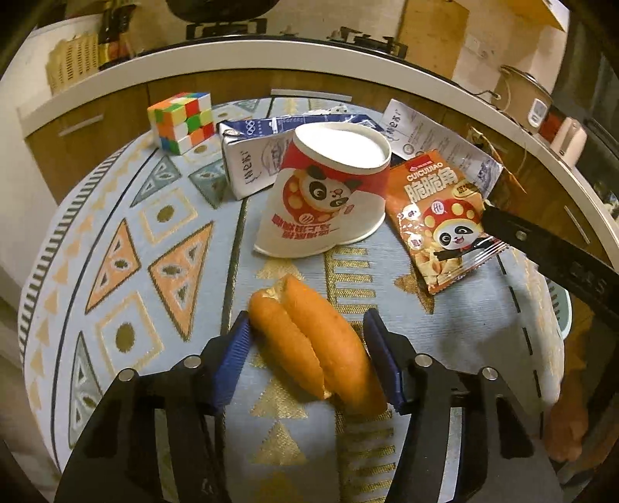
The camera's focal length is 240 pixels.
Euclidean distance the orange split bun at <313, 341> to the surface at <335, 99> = 0.41m
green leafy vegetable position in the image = not visible
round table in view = 1
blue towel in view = 0
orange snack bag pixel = <441, 217>
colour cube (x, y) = <182, 122>
